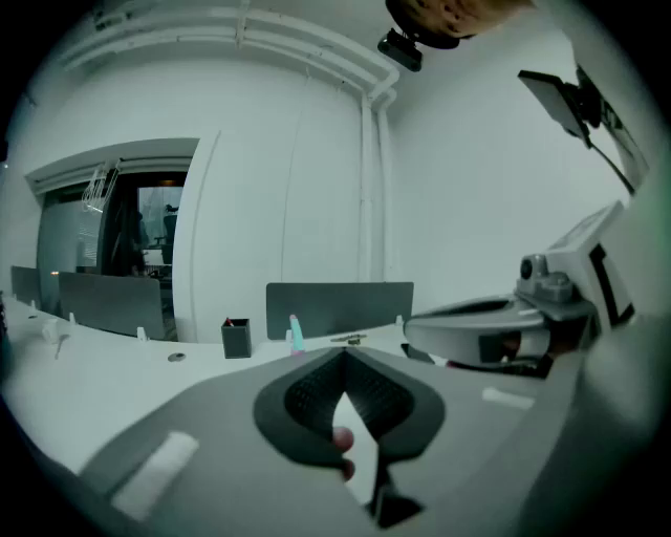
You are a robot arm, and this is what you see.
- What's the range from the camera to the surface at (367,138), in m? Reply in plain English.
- Depth: 1.02m.
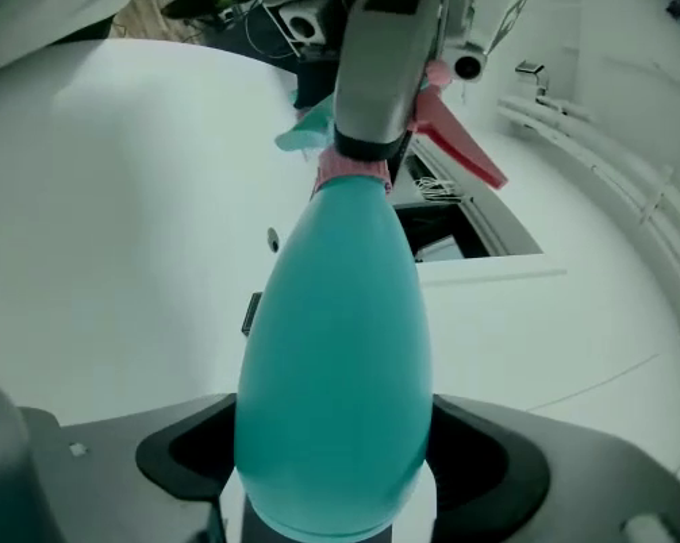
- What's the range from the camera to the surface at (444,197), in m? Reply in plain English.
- Depth: 1.35m.
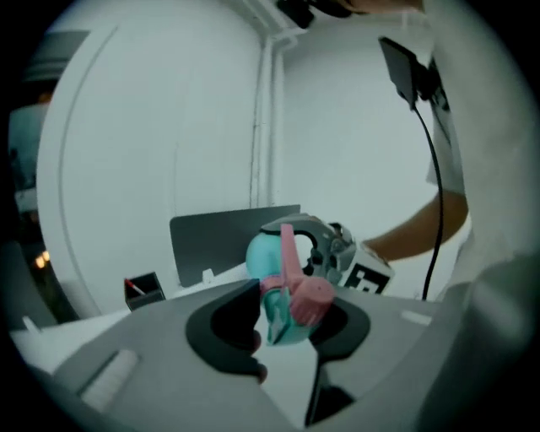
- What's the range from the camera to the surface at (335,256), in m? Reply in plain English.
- Depth: 0.16m.
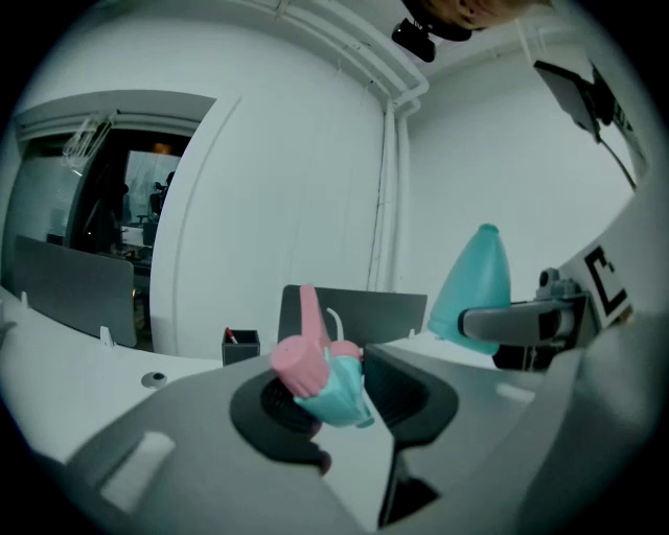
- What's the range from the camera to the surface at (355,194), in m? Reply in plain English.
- Depth: 0.88m.
